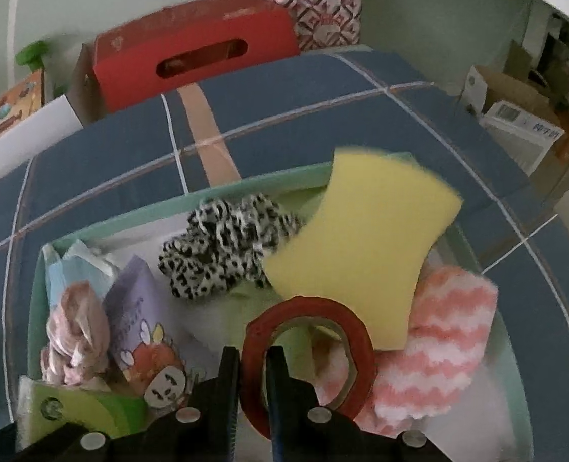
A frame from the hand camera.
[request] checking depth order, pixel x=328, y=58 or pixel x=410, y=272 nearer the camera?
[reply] pixel x=410, y=272
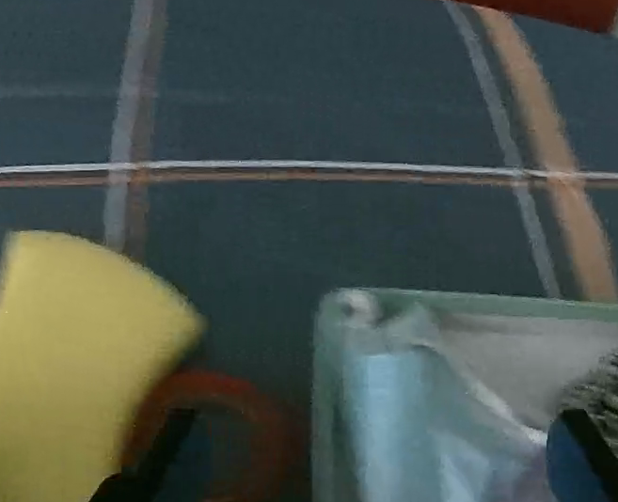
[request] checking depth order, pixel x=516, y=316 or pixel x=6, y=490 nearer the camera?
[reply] pixel x=6, y=490
